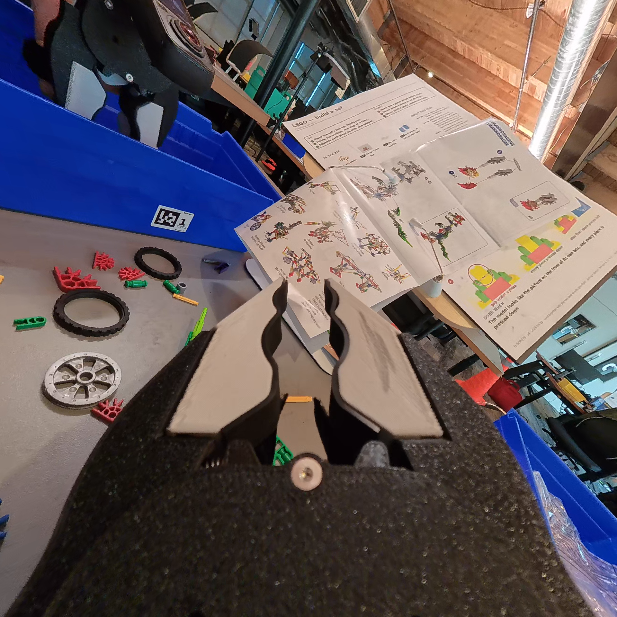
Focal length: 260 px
Need to know if the surface at column 184, row 376 is further from the camera than the surface at column 220, row 241.
Answer:
no
By what amount is the surface at column 286, row 233 deeper than the surface at column 30, row 343?
Answer:
About 10.6 centimetres further away.
distance from the surface at column 184, row 376 to the surface at column 75, row 156?
Answer:
Around 24.0 centimetres.
What is the depth value of the surface at column 75, row 156?
Answer:
Depth: 20.4 centimetres.
Please report the distance between the lens and the surface at column 36, row 515.
Answer:
Close to 12.4 centimetres.
